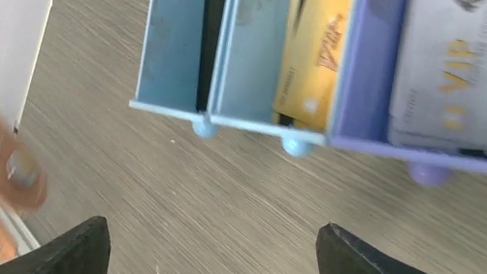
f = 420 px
Prompt: If the picture stays fixed, which way must the frame move to put the pale grey card at (467, 55) in the centre, left or right?
Response: right

Prompt: If this photo were flipped horizontally, left to right, would the pale grey card at (467, 55) be on the right or left side of the orange card at (311, 46)?
Response: left

